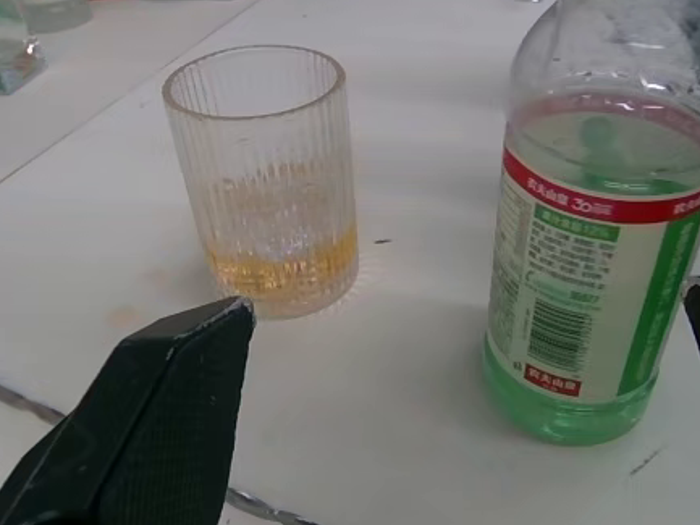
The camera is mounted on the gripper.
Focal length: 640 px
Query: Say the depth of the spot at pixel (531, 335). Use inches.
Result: 7.8 in
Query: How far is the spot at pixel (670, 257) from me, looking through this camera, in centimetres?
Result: 16.9 cm
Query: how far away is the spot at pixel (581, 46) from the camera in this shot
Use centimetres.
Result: 15.6 cm
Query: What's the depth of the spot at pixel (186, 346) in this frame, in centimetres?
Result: 7.7 cm
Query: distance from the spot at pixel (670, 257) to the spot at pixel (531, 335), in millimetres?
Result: 50 mm
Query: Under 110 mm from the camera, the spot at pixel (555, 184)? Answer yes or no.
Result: No
